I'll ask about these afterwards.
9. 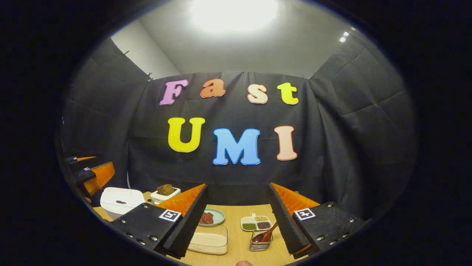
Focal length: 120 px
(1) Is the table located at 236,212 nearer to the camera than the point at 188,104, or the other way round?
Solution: the table located at 236,212
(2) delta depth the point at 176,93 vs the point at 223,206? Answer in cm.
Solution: The point at 176,93 is 28.0 cm farther back.
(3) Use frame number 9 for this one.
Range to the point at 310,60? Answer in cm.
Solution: 153.8 cm or so.
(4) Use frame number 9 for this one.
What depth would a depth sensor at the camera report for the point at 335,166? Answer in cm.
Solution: Close to 57.1 cm.
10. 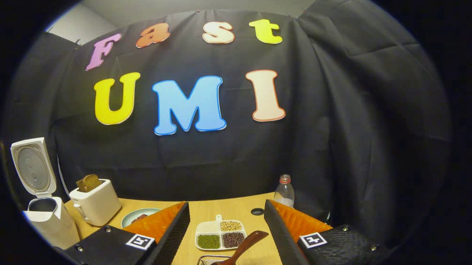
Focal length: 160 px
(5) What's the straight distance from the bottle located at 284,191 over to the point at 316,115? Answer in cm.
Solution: 47.9 cm
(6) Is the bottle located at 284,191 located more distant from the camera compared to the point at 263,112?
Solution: no
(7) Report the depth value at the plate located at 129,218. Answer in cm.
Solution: 37.6 cm or so.
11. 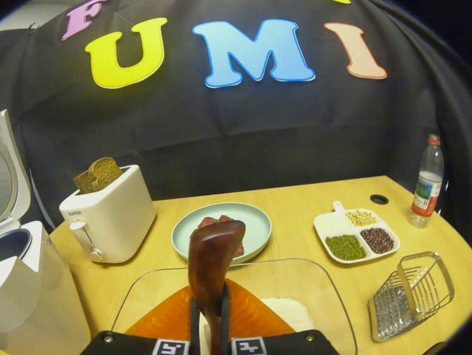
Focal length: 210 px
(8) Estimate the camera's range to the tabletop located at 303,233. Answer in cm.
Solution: I'd say 38.2 cm.
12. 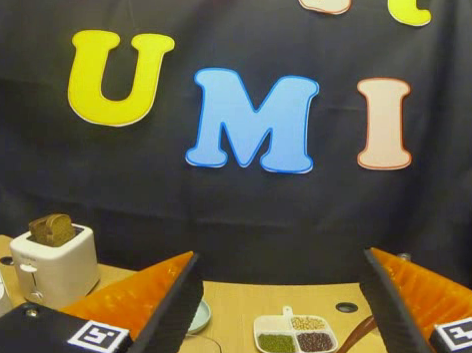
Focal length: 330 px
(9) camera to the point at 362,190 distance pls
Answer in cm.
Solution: Looks like 85.7 cm.
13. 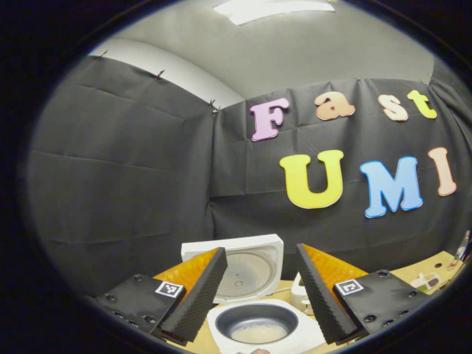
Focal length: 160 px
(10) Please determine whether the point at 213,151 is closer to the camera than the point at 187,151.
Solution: no
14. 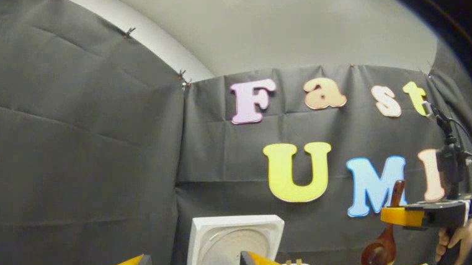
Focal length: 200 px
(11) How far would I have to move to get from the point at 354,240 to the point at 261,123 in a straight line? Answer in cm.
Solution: About 89.5 cm apart.
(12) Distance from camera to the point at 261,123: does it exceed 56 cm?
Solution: yes
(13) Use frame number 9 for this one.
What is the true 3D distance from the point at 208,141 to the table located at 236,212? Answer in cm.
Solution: Approximately 60.1 cm.
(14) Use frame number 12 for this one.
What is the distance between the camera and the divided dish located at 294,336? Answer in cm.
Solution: About 55.0 cm.
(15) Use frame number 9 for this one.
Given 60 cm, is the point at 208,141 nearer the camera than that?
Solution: no
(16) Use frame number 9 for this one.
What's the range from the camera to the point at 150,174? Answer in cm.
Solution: The point at 150,174 sits about 76.3 cm away.
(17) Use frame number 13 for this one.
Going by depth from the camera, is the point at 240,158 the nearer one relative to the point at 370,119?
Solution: no
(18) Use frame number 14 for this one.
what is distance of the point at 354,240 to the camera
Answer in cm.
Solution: The point at 354,240 sits about 70.9 cm away.
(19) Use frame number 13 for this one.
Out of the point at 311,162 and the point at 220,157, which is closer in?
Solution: It's the point at 311,162.
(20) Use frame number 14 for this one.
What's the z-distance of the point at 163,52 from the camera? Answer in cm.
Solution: The point at 163,52 sits about 219.4 cm away.
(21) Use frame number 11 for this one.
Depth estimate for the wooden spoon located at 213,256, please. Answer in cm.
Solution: Its depth is about 8.8 cm.
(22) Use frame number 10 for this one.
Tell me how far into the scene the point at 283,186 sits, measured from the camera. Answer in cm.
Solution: I'd estimate 36.0 cm.
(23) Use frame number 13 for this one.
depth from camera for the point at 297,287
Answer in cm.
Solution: The point at 297,287 sits about 40.7 cm away.
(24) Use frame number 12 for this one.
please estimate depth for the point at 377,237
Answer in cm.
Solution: Roughly 86.2 cm.
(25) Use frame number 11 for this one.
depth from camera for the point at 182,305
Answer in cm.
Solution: Around 9.4 cm.
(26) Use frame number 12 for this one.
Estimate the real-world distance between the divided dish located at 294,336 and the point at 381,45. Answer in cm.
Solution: Around 93.2 cm.
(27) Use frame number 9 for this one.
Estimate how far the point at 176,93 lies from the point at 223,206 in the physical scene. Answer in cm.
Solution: Around 114.1 cm, point to point.
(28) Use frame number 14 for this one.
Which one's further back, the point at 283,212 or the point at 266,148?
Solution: The point at 266,148 is farther.
